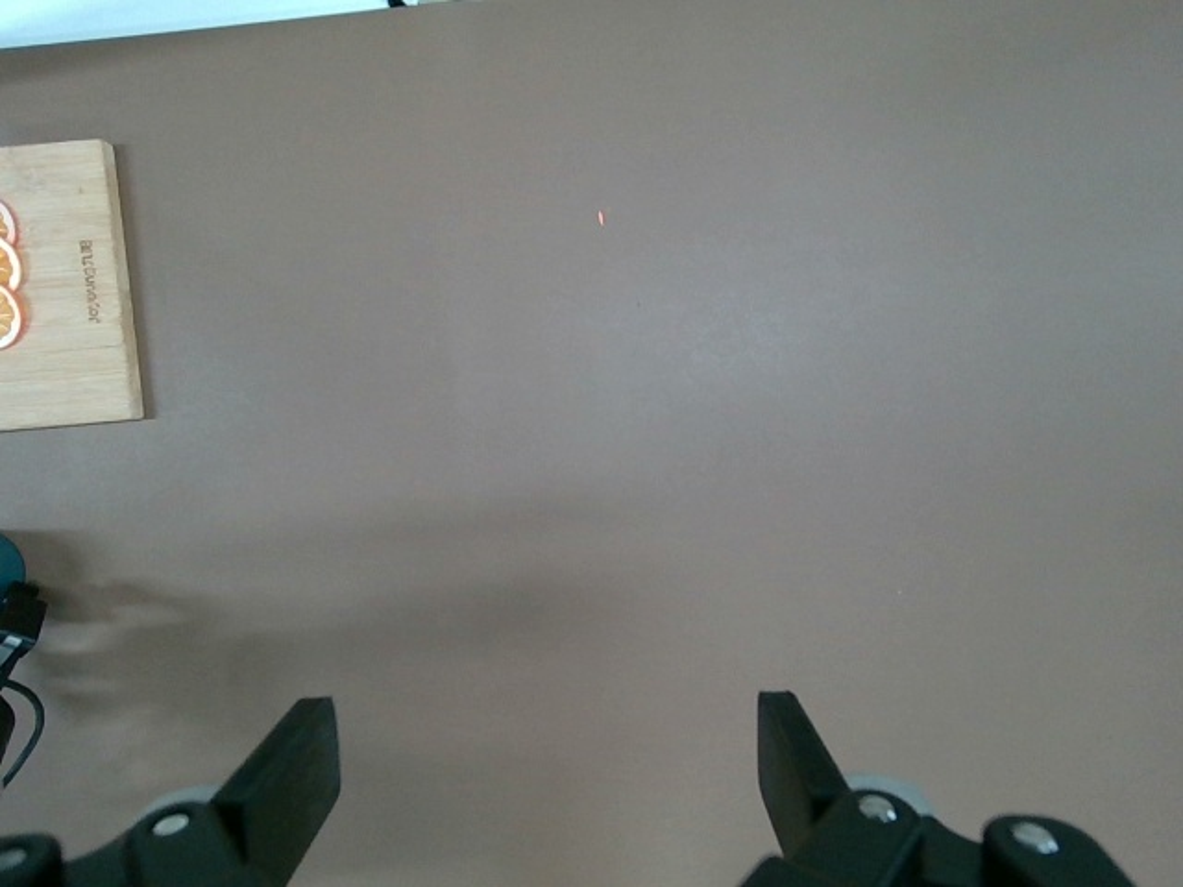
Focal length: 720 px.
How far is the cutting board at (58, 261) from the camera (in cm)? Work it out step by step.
Physical size ≈ 23.8 cm
Endpoints: (49, 145), (72, 423)
Size in pixels = √((72 − 49)² + (423 − 145)²) = 279 px
Depth = focal length × physical size / size in pixels = 720 × 23.8 / 279 = 61.4 cm
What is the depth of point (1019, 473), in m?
0.621
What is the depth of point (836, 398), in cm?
62.2
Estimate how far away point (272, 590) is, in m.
0.645
